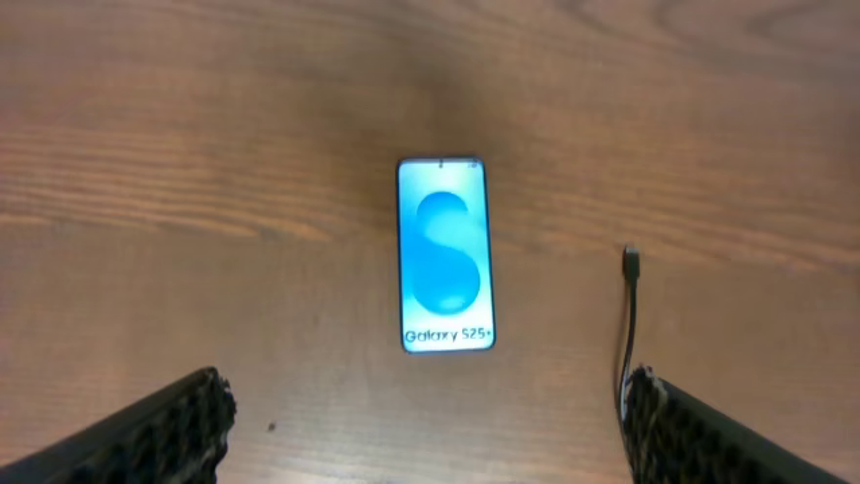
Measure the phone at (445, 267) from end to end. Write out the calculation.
Physical size ≈ 15.7 cm
Endpoints: (443, 159), (448, 350)
Size in pixels = √((448 - 443)² + (350 - 159)²) = 191 px
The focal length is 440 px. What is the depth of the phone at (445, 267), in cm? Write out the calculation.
Distance from the camera = focal length × physical size / size in pixels = 440 × 15.7 / 191 = 36.2 cm
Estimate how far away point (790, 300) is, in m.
0.383
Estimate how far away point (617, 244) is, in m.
0.379
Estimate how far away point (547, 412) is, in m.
0.347
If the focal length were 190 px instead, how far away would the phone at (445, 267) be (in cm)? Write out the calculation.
Distance from the camera = focal length × physical size / size in pixels = 190 × 15.7 / 191 = 15.6 cm
